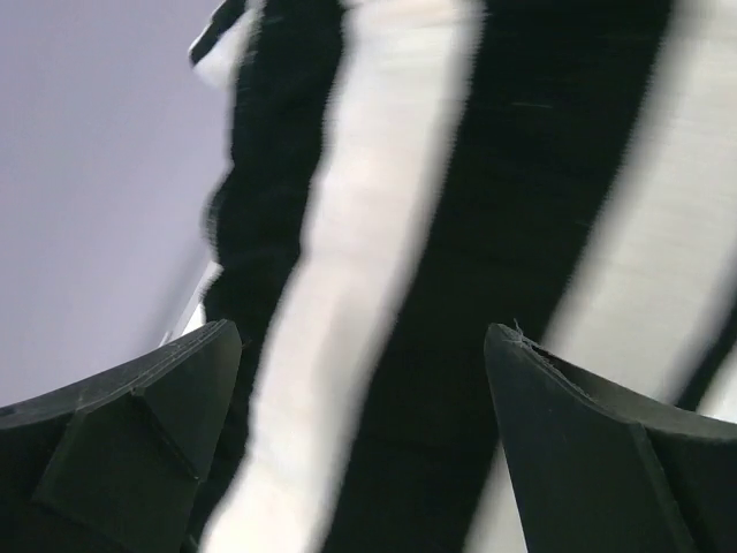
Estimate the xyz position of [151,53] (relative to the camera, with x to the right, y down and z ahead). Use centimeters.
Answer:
(-22.0, -22.5, 44.1)

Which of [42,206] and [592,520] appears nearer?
[592,520]

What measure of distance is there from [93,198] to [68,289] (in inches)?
4.06

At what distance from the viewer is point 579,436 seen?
3.29 inches

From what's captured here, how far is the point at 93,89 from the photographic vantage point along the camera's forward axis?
16.22 inches

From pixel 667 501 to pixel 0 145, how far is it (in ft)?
1.60

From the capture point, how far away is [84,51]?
39.2 cm

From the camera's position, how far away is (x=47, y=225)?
1.408 feet

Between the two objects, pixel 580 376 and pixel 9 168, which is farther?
pixel 9 168

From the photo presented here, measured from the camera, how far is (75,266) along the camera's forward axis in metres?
0.47

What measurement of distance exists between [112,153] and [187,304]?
9.29 inches

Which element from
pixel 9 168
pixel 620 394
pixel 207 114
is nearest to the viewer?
pixel 620 394

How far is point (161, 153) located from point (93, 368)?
0.27 meters

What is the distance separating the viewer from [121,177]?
471 mm

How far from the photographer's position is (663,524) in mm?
63

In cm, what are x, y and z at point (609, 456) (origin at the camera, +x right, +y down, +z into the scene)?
(3.9, 2.9, 7.4)

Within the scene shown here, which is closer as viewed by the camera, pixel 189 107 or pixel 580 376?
pixel 580 376

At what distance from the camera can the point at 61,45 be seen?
376 mm

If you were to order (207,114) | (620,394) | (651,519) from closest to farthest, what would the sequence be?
(651,519) → (620,394) → (207,114)

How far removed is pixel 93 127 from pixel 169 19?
0.431 feet

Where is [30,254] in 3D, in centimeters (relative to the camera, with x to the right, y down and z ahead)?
(-32.9, -2.6, 42.7)

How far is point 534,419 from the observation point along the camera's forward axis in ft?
0.34

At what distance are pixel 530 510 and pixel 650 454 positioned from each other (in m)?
0.05
